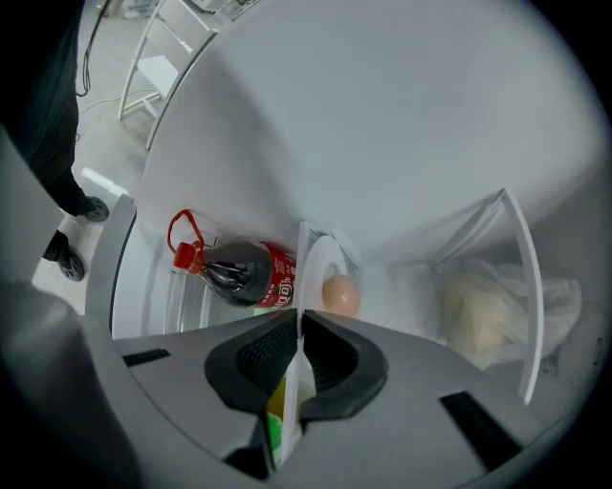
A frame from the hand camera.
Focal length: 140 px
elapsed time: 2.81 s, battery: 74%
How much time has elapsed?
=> 2.81 s
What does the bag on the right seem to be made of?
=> Thin, translucent plastic
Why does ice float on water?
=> Ice is less dense than liquid water because water expands as it freezes.
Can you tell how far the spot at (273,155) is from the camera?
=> About 0.083 m.
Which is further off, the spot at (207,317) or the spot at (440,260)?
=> The spot at (440,260).
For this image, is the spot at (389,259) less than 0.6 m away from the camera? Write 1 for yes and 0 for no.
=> 1
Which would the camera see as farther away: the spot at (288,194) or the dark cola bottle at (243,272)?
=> The dark cola bottle at (243,272).
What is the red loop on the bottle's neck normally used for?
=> It is a handle for carrying the bottle.
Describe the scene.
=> A gripper with dark fingertips reaches into what looks like the inside of a white fridge. A bottle of dark soda with a red cap, an egg and a plastic bag are in view. At the left, someone in dark trousers stands on a pale floor, with a white ladder-like frame nearby.
